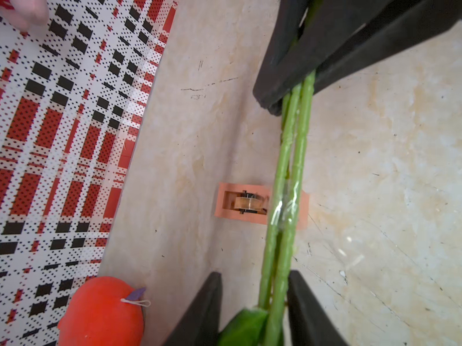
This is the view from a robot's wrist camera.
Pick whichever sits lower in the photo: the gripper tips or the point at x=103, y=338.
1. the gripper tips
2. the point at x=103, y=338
2
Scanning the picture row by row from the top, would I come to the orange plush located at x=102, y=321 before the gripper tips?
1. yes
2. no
2
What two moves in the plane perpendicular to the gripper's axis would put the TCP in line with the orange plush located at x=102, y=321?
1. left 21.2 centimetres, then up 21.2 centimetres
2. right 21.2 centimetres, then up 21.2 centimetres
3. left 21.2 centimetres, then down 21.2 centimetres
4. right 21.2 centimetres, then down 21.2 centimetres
3
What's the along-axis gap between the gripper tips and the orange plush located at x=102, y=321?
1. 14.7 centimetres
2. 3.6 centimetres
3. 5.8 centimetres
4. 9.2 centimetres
4
